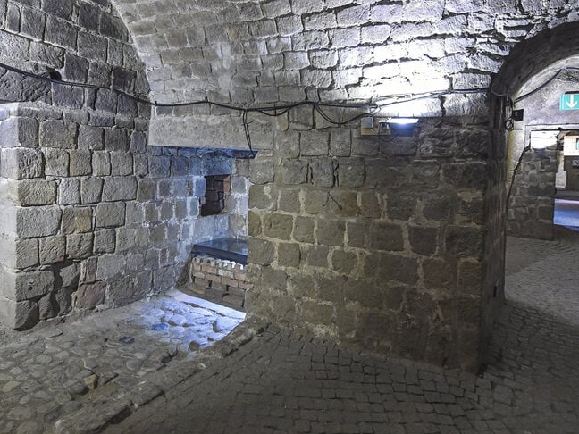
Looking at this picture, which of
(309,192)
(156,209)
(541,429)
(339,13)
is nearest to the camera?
(541,429)

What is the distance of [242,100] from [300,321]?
7.83ft

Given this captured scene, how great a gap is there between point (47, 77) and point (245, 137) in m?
1.94

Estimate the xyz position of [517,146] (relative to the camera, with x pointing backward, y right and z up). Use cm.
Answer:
(-775, 419, 130)

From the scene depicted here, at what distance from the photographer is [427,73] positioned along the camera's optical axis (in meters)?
3.51

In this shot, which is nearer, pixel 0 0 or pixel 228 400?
pixel 228 400

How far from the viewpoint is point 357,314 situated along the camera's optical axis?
4.11 meters

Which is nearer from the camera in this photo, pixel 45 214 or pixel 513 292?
pixel 45 214

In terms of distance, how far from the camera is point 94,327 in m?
4.88

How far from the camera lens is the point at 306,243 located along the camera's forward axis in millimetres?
4354

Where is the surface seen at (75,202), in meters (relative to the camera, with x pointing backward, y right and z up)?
(-4.79, -2.25, 0.16)

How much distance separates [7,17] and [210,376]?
3.56 m

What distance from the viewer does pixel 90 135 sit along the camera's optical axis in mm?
4846

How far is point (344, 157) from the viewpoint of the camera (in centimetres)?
404

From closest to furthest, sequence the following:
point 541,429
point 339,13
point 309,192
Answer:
1. point 541,429
2. point 339,13
3. point 309,192

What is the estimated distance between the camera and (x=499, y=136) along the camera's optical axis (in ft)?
12.9

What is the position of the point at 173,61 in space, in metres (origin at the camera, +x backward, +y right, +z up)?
(-4.89, -1.27, 1.72)

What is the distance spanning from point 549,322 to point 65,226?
538 centimetres

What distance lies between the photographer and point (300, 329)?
14.6 ft

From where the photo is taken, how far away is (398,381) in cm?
360

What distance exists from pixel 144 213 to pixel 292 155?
7.59ft

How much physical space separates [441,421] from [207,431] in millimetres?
1609

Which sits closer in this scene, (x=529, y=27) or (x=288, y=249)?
(x=529, y=27)
